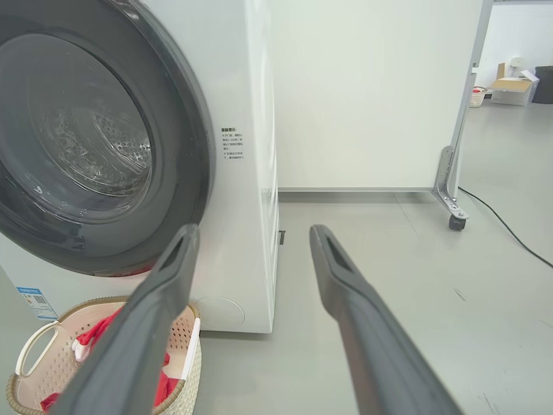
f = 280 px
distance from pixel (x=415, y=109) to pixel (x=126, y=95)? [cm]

89.8

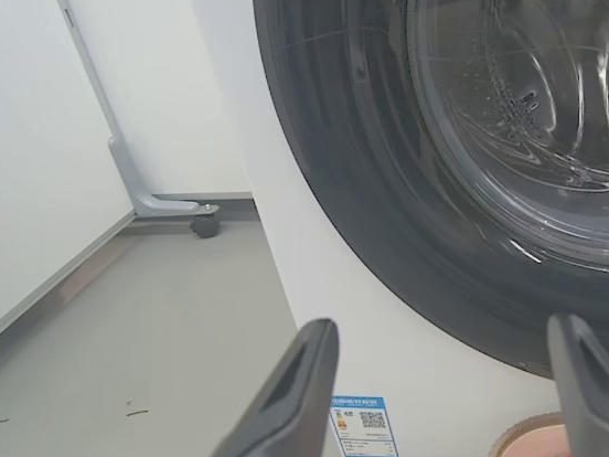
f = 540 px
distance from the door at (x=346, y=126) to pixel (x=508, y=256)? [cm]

15.6

